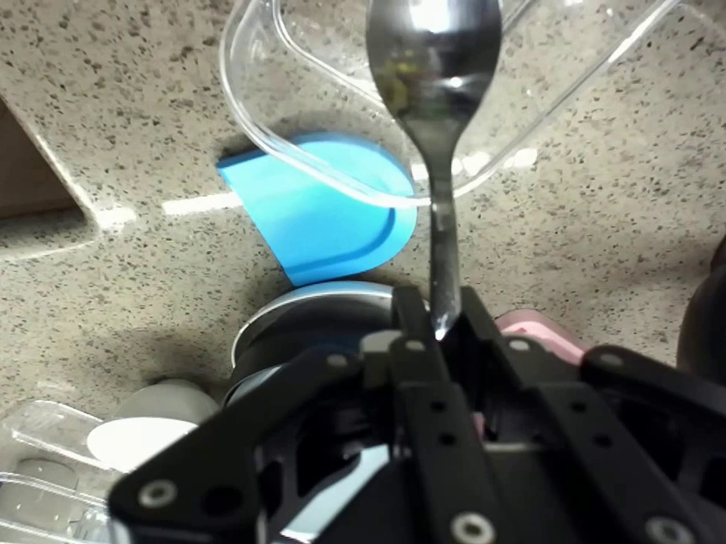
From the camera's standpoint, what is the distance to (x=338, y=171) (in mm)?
308

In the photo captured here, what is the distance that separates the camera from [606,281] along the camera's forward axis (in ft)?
1.311

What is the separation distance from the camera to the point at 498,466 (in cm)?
9.3

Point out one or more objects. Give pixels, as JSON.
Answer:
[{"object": "metal spoon", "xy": [434, 69]}]

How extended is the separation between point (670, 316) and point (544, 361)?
0.361 metres

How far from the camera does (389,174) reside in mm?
308

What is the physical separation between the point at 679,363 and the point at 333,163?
22.1 centimetres

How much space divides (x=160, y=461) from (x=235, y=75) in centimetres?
22.1

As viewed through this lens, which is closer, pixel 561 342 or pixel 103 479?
pixel 561 342

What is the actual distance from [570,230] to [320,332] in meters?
0.173

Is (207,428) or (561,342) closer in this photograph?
(207,428)

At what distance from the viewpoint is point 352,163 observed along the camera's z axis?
0.304m

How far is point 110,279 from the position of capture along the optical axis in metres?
0.392

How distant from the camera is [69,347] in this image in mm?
454

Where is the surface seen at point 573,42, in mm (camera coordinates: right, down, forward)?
(99, -109, 267)

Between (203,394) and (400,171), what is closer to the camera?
(400,171)

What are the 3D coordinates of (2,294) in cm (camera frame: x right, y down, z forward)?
(-26.9, 1.7, 40.2)

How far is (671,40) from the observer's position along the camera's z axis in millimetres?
268
